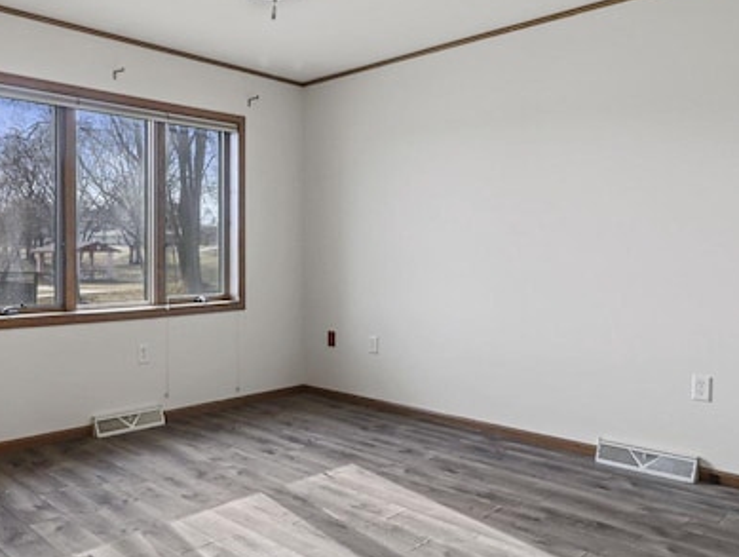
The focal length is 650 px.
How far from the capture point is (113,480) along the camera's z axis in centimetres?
323

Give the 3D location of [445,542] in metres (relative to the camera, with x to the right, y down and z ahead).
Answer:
(0.29, 1.06, 2.74)

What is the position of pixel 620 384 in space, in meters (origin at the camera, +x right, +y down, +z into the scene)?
(1.37, 0.58, 3.89)

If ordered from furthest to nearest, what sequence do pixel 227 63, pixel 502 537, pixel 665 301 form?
pixel 227 63 > pixel 665 301 > pixel 502 537

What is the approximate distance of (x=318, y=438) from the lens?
13.6 feet

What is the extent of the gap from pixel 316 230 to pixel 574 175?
2.14m

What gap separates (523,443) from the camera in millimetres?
4217

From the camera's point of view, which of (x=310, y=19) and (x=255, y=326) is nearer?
(x=310, y=19)

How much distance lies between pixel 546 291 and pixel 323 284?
1.86m

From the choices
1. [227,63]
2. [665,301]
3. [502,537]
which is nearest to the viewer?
[502,537]

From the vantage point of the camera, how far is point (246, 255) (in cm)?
497

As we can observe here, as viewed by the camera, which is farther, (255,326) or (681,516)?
(255,326)

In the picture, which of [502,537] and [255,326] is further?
[255,326]

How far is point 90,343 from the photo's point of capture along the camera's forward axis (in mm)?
3941

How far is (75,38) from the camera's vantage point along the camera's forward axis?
3792 millimetres

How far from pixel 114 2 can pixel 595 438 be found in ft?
12.1

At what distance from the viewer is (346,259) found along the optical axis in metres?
5.18

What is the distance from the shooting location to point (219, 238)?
489cm

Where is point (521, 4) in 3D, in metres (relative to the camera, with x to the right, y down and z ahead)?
(0.85, -1.58, 3.83)

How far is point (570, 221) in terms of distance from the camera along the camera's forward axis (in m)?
4.05

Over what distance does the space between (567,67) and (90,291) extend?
3268 millimetres

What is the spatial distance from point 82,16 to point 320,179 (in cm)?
227

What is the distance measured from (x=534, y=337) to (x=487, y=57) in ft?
5.99
